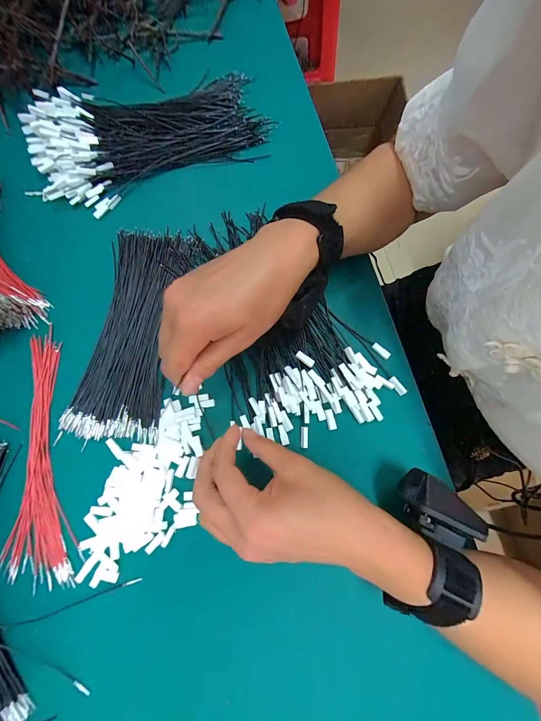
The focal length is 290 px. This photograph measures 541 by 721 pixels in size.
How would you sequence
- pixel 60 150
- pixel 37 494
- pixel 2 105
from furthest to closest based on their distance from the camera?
pixel 2 105 → pixel 60 150 → pixel 37 494

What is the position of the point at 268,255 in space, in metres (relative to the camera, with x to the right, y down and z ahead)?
(-0.001, -0.074, 0.203)

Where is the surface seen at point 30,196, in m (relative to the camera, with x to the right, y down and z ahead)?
(-0.292, -0.200, 0.352)

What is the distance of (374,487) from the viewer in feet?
0.90

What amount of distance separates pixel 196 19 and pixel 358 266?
20.41 inches

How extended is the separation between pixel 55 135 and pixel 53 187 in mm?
53

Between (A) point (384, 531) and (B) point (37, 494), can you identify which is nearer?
(A) point (384, 531)

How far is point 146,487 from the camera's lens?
269mm

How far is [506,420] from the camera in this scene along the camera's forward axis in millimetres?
258

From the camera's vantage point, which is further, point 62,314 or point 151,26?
point 151,26

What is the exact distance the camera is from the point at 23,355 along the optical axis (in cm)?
30.9

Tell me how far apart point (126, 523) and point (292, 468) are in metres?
0.17

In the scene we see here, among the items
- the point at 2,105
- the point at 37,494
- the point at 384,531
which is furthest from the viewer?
the point at 2,105

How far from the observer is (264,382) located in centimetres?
29.0

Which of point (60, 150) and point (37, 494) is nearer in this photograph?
point (37, 494)

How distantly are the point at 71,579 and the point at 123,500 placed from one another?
74mm

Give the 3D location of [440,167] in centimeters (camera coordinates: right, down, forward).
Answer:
(13.8, -15.7, 23.5)

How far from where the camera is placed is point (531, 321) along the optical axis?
190 mm

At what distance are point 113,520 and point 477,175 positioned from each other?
0.42 m

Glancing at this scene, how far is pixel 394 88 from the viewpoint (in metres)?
1.00

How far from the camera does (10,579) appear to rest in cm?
25.6

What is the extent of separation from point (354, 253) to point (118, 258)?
25.8 cm

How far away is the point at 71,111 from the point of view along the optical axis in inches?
12.83
